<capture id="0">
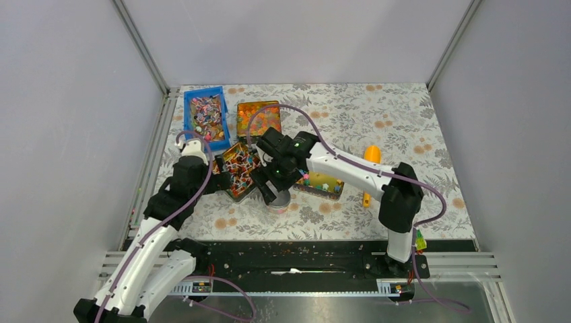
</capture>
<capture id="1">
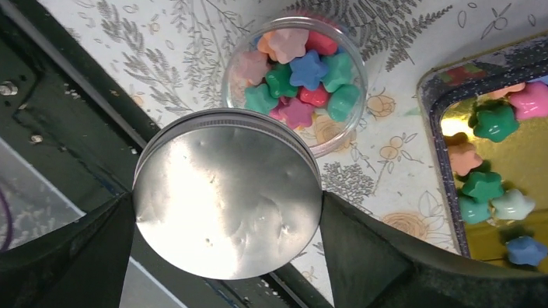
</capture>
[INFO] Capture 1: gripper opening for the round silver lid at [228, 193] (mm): 77
